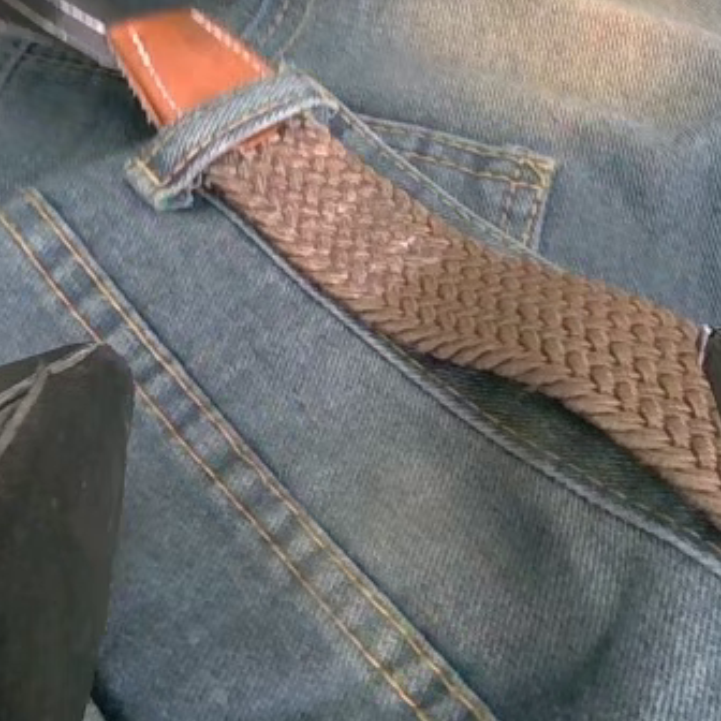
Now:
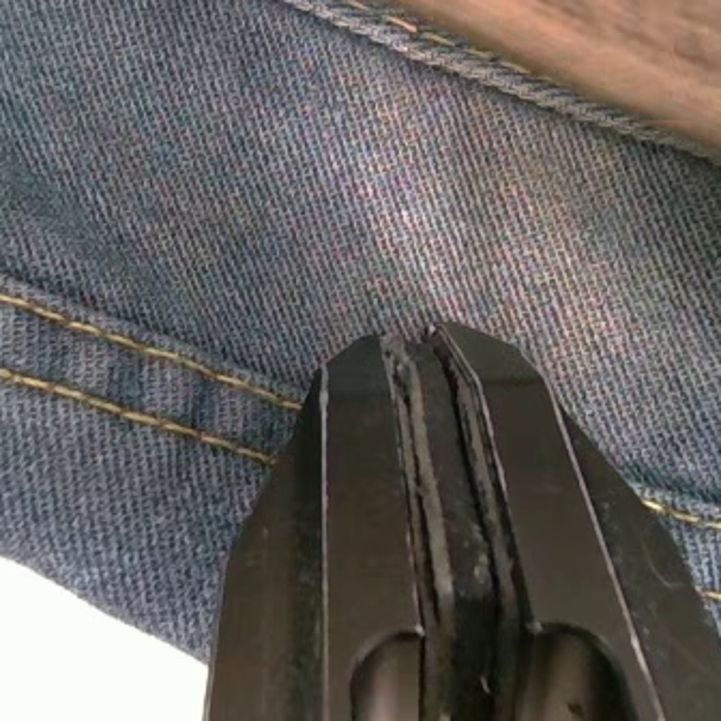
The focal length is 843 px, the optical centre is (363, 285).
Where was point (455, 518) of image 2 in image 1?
on the gripper
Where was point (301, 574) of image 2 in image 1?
on the gripper
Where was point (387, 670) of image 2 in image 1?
on the gripper
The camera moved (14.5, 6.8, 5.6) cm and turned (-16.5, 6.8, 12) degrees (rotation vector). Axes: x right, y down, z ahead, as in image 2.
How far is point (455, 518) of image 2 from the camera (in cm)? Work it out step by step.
Same point in image 1: it moves with the camera, so can't triangulate
Depth ≈ 6.5 cm
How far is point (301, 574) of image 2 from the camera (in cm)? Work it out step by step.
Same point in image 1: it moves with the camera, so can't triangulate
Depth ≈ 6.0 cm
